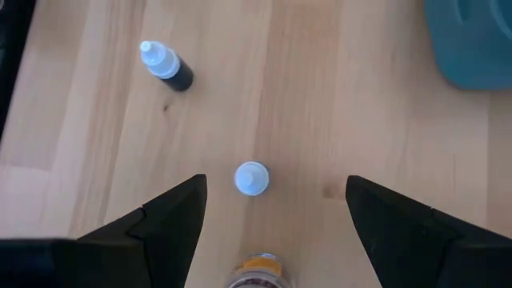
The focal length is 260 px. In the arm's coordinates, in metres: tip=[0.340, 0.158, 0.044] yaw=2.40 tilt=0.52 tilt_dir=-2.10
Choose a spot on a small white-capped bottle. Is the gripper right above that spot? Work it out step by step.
Small white-capped bottle: at (251, 178)
Where the gripper would land: (282, 185)
Offset right in the image ≈ -0.013 m
Offset up in the image ≈ 0.004 m
Image right, in the arm's axes = (cos(yaw), sin(yaw)) = (cos(2.40), sin(2.40)) = (-0.737, 0.675)
Image up, in the arm's axes = (-sin(yaw), cos(yaw)) = (-0.675, -0.737)
Move = offset right * image right + offset up * image up = -0.013 * (-0.737, 0.675) + 0.004 * (-0.675, -0.737) = (0.007, -0.012) m
Target = tip + move = (0.340, 0.158) + (0.007, -0.012) = (0.347, 0.146) m
Distance to move = sqrt(0.007^2 + (-0.012)^2) = 0.014 m
Lined up (within 0.02 m)? 0.014 < 0.02, so yes
